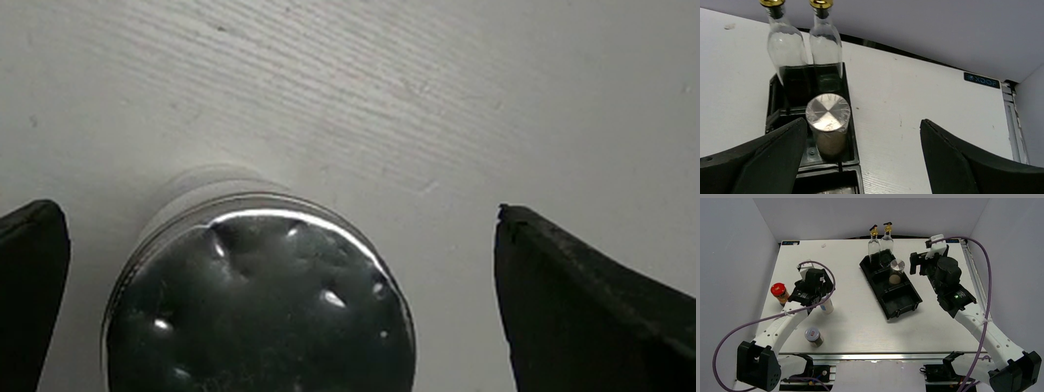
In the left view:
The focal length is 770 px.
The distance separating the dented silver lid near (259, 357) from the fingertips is 27mm.
